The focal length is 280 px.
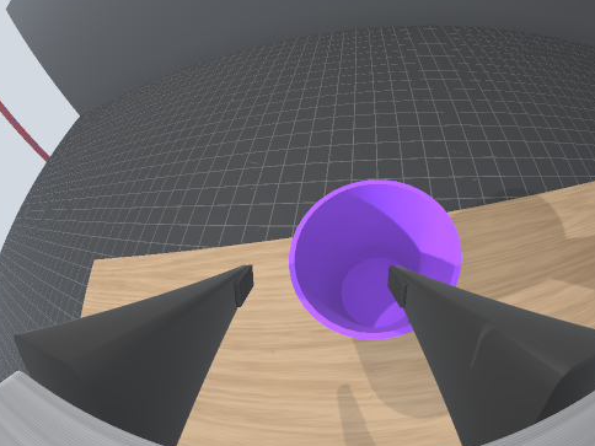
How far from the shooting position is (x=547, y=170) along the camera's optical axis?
19.1 centimetres

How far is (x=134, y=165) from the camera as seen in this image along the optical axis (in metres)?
0.392

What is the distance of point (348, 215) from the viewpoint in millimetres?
165

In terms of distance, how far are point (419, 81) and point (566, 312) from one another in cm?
31.6

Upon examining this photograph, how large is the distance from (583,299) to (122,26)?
93.5 centimetres

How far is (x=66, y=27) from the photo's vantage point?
44.2 cm

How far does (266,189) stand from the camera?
0.278 metres

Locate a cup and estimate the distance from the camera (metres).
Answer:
(362,252), 0.196 metres

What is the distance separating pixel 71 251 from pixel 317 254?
0.416 m

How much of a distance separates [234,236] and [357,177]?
0.130 meters

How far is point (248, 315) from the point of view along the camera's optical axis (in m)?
0.212

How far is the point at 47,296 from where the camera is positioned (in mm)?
309

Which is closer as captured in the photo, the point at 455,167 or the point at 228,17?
the point at 455,167

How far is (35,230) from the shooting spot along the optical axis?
43.6cm

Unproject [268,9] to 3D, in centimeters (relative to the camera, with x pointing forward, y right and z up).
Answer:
(43.3, -6.7, 42.6)

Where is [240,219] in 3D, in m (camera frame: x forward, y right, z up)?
(0.268, -0.056, 0.003)

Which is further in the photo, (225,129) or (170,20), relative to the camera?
(170,20)

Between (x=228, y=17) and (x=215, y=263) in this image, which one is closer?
(x=215, y=263)
